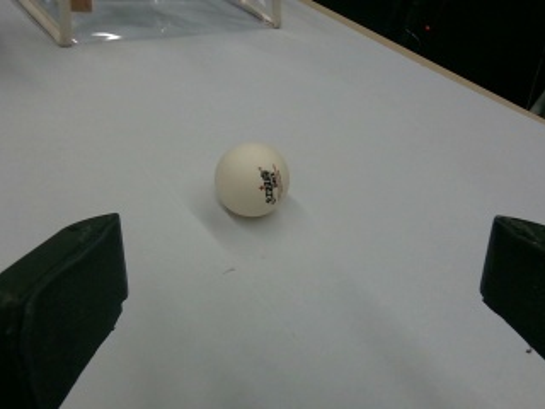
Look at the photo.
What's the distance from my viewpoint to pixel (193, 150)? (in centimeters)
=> ~23.8 cm
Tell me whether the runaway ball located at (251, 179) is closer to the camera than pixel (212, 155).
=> yes
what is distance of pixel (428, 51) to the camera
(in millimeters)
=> ~1820 mm
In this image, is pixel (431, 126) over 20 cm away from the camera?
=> yes
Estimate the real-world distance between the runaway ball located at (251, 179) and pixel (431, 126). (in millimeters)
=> ~220 mm
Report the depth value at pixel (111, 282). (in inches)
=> ~3.2 in
